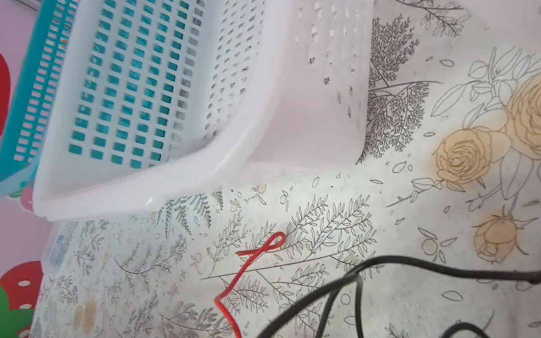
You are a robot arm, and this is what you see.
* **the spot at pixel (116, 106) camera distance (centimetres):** 31.4
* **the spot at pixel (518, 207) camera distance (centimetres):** 12.5
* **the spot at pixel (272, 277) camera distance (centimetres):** 22.3
